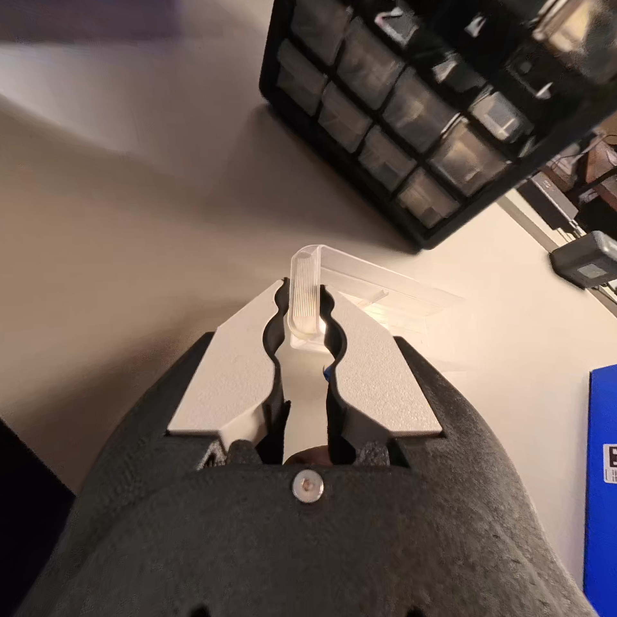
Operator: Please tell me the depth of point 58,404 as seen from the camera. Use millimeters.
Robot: Depth: 134 millimeters.
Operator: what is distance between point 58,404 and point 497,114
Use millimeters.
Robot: Around 343 millimeters.
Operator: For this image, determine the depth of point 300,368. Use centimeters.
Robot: Looks like 19.1 centimeters.
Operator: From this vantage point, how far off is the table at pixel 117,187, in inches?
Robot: About 7.6 inches from the camera.
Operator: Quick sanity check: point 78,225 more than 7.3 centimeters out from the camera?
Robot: Yes.
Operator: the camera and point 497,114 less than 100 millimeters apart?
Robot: No.
